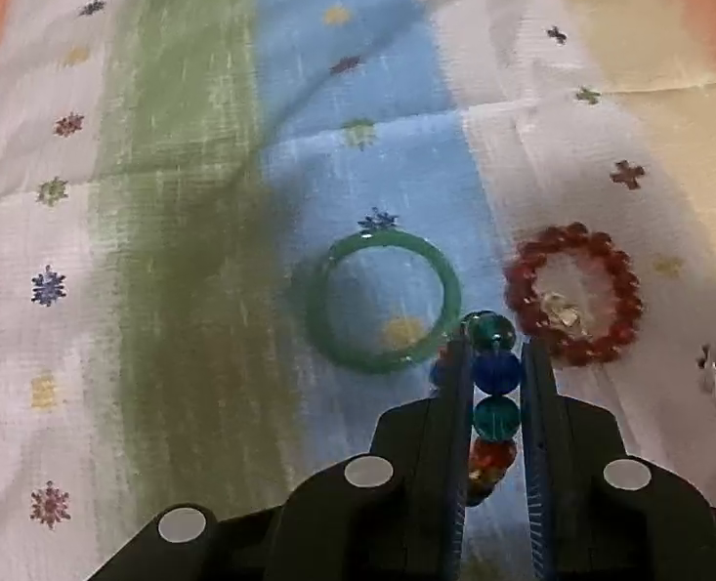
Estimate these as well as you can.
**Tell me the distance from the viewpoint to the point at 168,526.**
The depth is 0.075 m.

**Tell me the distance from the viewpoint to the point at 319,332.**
The depth is 0.289 m.

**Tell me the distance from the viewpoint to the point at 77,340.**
The depth is 0.290 m.

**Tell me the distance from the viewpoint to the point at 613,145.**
The depth is 0.321 m.

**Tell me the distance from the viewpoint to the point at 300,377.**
The depth is 0.280 m.

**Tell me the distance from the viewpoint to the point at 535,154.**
The depth is 0.322 m.

